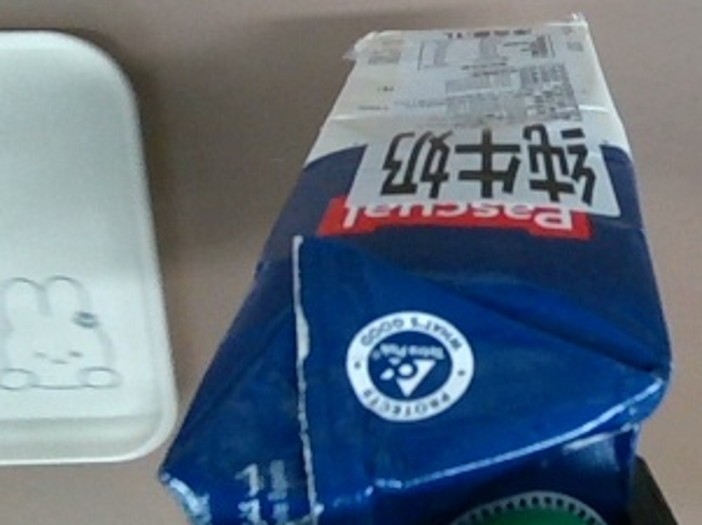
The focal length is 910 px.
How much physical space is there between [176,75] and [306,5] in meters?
0.068

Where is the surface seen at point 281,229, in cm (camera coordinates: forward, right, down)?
(16.5, -1.2, -0.6)

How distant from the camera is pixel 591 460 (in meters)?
0.125

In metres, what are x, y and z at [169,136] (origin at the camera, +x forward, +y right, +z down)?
(0.428, -0.082, -0.058)

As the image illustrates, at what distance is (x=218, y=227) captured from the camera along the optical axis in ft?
1.467

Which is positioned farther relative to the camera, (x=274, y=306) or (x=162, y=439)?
(x=162, y=439)

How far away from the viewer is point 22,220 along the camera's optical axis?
1.460ft

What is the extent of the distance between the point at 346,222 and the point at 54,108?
0.966ft

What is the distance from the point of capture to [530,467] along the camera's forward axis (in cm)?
12.4

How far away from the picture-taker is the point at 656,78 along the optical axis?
389 mm

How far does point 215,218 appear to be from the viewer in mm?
445

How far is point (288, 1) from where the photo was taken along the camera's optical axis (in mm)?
393

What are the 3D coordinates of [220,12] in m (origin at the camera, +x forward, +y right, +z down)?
(0.399, -0.056, -0.109)

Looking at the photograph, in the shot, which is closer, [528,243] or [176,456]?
[176,456]

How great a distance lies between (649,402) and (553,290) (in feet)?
0.074

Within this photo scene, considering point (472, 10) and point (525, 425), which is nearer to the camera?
point (525, 425)

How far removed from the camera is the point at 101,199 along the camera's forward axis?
43.7 centimetres

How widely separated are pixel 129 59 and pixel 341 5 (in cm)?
9.8

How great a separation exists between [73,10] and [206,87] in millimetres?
64

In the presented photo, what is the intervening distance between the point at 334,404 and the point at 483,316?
2.5cm

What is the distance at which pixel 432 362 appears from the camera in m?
0.132

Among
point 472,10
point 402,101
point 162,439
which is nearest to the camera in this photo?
point 402,101

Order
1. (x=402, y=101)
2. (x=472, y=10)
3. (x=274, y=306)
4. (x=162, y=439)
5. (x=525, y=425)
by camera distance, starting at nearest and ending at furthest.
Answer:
(x=525, y=425) < (x=274, y=306) < (x=402, y=101) < (x=472, y=10) < (x=162, y=439)
